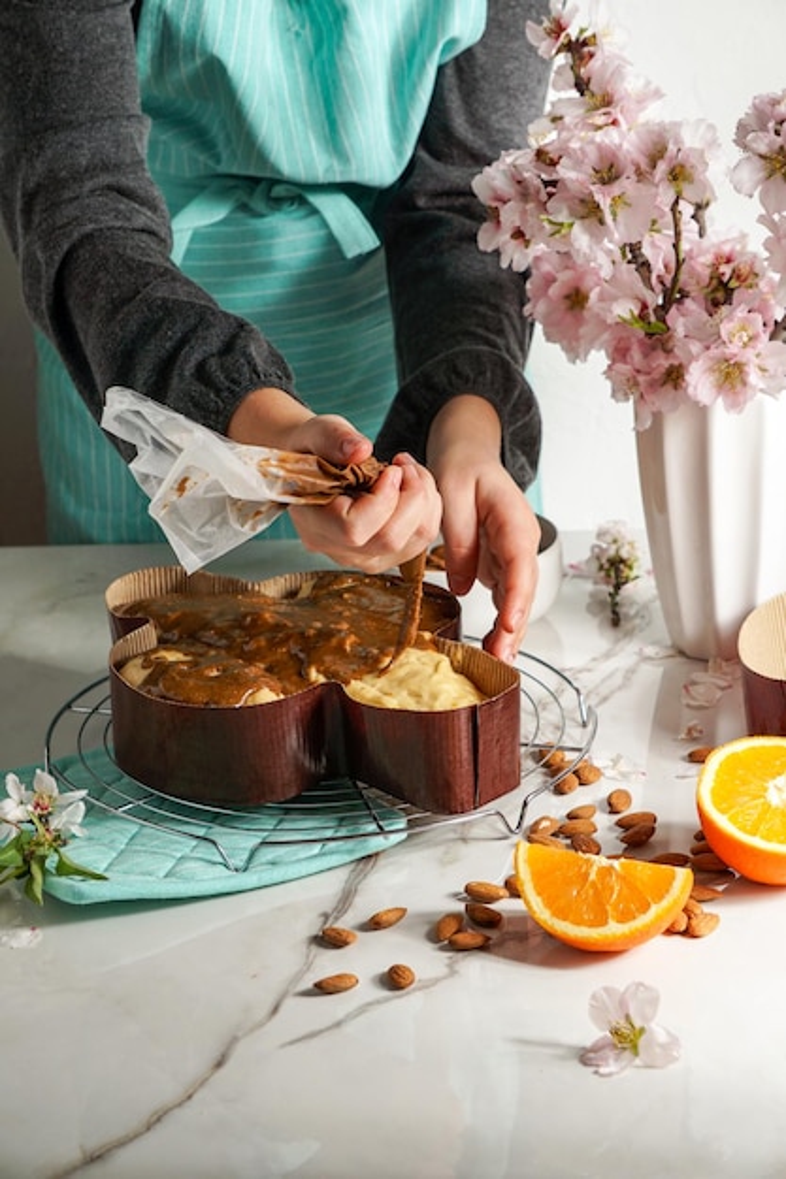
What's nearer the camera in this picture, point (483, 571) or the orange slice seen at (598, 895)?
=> orange slice seen at (598, 895)
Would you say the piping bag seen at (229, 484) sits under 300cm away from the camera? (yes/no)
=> yes
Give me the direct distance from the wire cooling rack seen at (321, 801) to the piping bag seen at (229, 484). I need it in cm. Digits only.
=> 17.3
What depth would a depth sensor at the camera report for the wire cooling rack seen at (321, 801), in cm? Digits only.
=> 116.6
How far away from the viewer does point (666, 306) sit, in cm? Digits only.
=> 121.4
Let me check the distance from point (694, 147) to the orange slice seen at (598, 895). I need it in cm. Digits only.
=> 38.4
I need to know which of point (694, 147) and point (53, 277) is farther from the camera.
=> point (53, 277)
